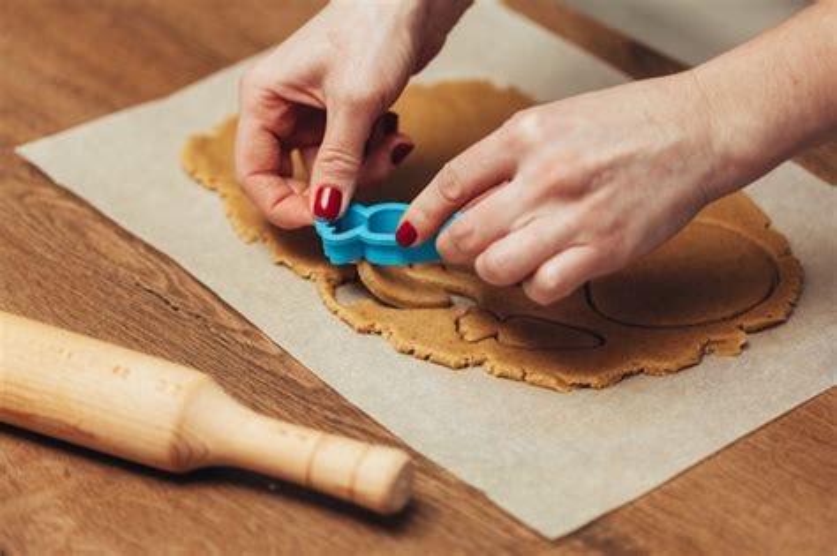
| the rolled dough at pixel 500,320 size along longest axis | 296 mm |
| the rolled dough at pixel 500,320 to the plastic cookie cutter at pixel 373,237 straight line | 73 mm |
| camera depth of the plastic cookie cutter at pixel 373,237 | 948 mm |
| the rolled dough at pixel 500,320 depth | 958 mm |
